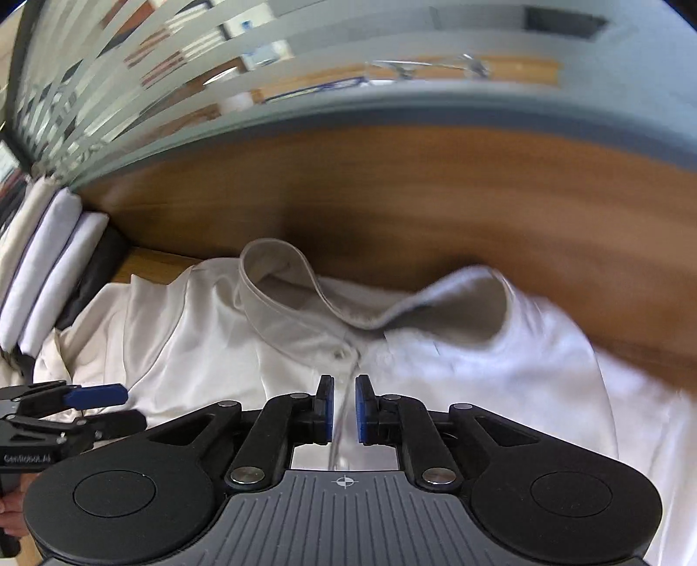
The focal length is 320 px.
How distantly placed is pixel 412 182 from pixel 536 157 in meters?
0.066

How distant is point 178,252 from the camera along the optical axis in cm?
36.0

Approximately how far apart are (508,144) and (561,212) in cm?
4.3

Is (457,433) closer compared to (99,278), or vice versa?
(457,433)

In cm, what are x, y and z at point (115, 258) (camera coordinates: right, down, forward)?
(-34.0, -6.4, 39.9)

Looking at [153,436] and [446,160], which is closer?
[153,436]

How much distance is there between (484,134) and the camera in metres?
0.122

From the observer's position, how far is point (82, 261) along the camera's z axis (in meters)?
0.358

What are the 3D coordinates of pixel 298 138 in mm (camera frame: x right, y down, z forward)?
(-26, -92, 168)

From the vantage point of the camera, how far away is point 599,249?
0.131 meters

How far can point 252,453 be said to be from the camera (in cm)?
6.4

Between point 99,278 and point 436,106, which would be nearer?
point 436,106

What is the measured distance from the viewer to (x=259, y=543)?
40mm

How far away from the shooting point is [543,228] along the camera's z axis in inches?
5.62

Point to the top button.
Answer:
[337,354]

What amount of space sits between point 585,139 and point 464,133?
0.056 meters

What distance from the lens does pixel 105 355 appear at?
11.59 inches

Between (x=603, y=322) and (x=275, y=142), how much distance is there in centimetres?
23.1
